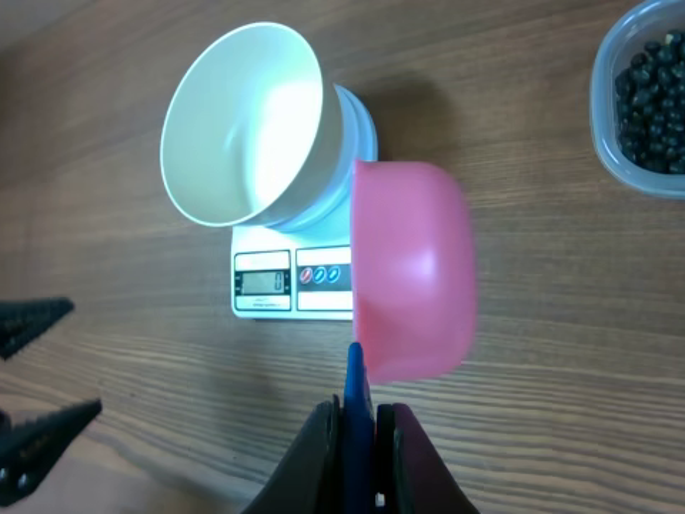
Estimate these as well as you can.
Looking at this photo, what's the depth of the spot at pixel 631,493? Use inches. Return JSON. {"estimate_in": 11.0}
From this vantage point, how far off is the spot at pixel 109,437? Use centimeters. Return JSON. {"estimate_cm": 54.6}
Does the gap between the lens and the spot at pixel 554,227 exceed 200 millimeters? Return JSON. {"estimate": true}
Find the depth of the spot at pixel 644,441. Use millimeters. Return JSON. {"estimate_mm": 280}
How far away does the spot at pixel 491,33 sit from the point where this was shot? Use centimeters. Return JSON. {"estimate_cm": 37.6}
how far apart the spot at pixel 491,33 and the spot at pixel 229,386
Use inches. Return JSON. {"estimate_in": 15.8}
